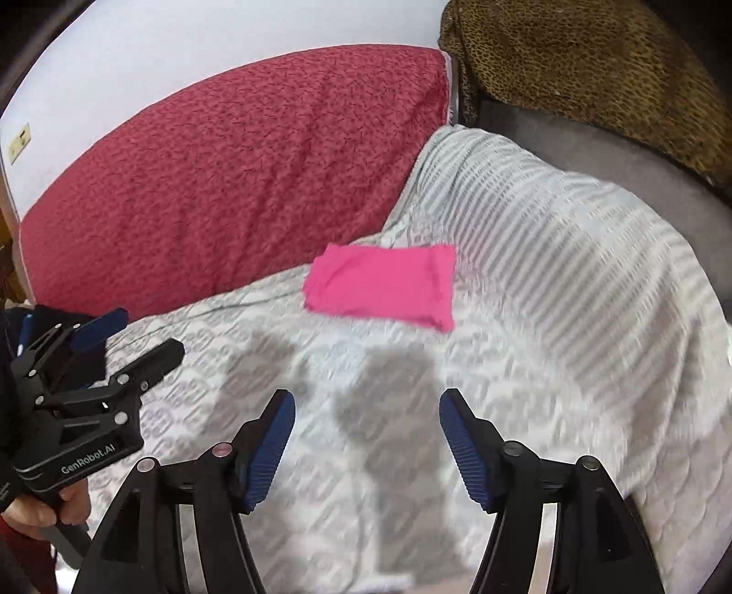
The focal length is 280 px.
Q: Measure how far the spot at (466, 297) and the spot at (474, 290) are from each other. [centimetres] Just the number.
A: 1.9
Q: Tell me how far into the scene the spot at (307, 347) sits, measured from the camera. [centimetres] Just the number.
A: 45.4
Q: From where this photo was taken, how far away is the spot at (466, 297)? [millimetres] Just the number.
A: 467
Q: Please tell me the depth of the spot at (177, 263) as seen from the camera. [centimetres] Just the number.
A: 49.9
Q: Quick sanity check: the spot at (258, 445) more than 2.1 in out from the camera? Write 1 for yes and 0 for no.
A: 1
